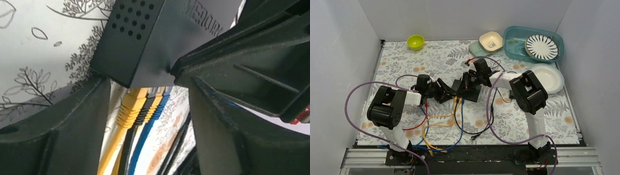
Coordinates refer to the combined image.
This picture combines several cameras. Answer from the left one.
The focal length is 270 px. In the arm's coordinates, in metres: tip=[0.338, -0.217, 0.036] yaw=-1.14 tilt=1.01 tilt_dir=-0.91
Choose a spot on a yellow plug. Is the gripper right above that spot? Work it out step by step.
Yellow plug: pixel (132, 103)
Where the gripper would land: (147, 81)
Gap right in the image ~ -0.004 m
Gap up in the image ~ -0.020 m
Image right, in the arm's axes = (cos(yaw), sin(yaw)) = (cos(-1.14), sin(-1.14)) = (0.418, -0.909)
Image up, in the arm's axes = (-sin(yaw), cos(yaw)) = (0.909, 0.418)
Move = gap right * image right + gap up * image up = -0.004 * (0.418, -0.909) + (-0.020) * (0.909, 0.418) = (-0.020, -0.005) m
Goal = tip + move = (0.338, -0.217) + (-0.020, -0.005) = (0.318, -0.222) m
Length of the move = sqrt((-0.020)**2 + (-0.005)**2) = 0.021 m
Lined up (within 0.02 m)? 0.021 >= 0.02, so no
